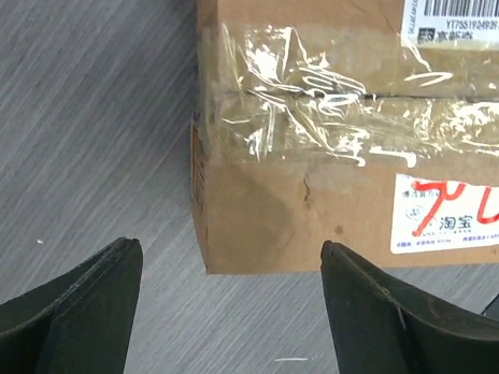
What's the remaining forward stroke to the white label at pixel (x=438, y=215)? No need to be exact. 0.03 m.
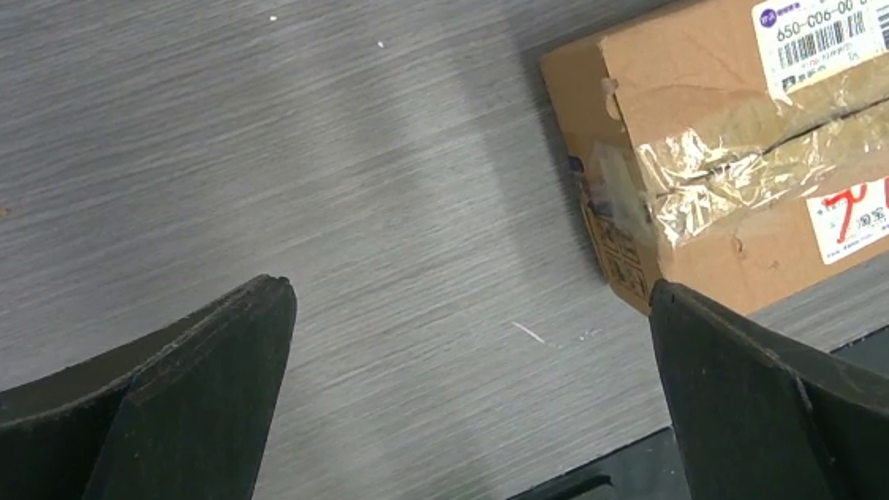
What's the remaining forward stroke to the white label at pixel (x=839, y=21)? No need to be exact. 0.16 m.
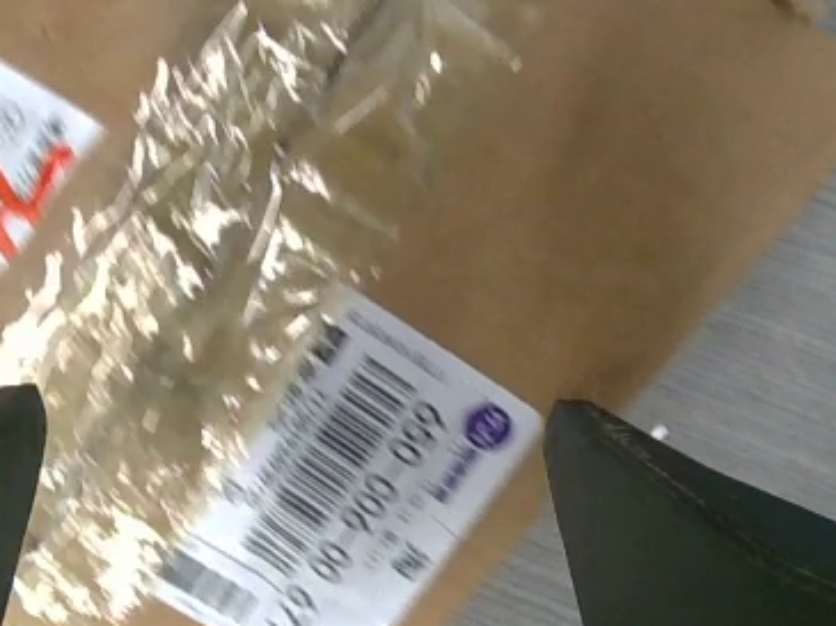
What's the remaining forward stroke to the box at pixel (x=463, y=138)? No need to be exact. 0.03 m.
